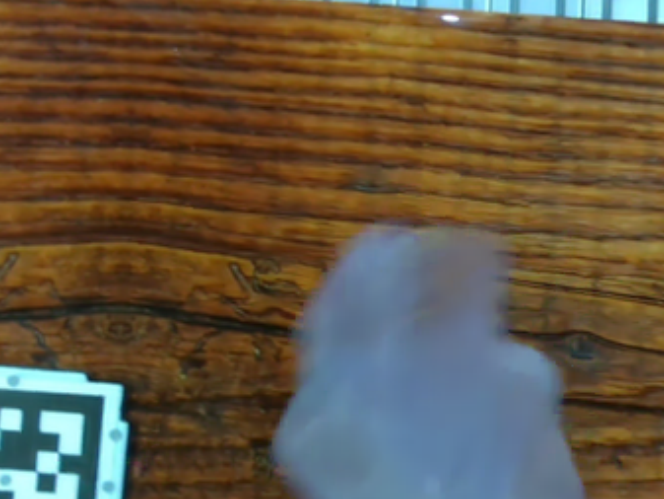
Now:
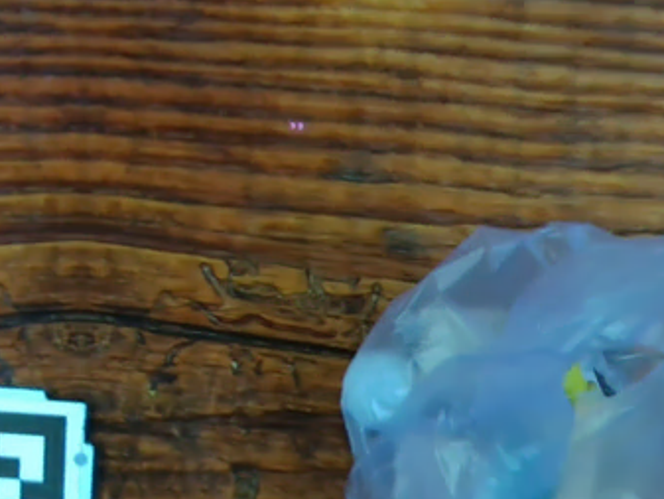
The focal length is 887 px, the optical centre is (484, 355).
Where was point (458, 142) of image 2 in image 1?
[459, 159]
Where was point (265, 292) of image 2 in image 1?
[286, 288]
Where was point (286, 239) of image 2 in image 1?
[306, 242]
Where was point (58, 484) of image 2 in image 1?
[93, 457]
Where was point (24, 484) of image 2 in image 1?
[63, 457]
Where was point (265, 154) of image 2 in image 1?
[289, 168]
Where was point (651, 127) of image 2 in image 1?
[626, 147]
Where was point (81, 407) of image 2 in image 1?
[118, 388]
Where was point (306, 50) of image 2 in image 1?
[327, 79]
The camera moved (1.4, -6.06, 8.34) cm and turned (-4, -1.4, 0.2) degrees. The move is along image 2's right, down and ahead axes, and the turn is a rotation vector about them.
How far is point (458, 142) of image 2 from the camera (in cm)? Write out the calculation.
In image 1: (459, 159)
Lens distortion: small
Corrected for the turn = (459, 159) rotated by (4, 1.4, -0.2) degrees = (480, 93)
Parallax in y = 93 - 142 = -49 px
Pixels from centre = 93 - 355 = -262 px
Depth = (focal length * move down - pixels from centre * move ahead) / parallax = (887 * (-6.06) - (-262) * 8.34) / (-49) = (-5375.22 - (-2185.08)) / (-49) = -3190.14 / (-49) = 65.1 cm
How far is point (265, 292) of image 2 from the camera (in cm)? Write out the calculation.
In image 1: (286, 288)
Lens distortion: small
Corrected for the turn = (286, 288) rotated by (4, 1.4, -0.2) degrees = (307, 226)
Parallax in y = 226 - 292 = -66 px
Pixels from centre = 226 - 355 = -129 px
Depth = (focal length * move down - pixels from centre * move ahead) / parallax = (887 * (-6.06) - (-129) * 8.34) / (-66) = (-5375.22 - (-1075.86)) / (-66) = -4299.36 / (-66) = 65.1 cm
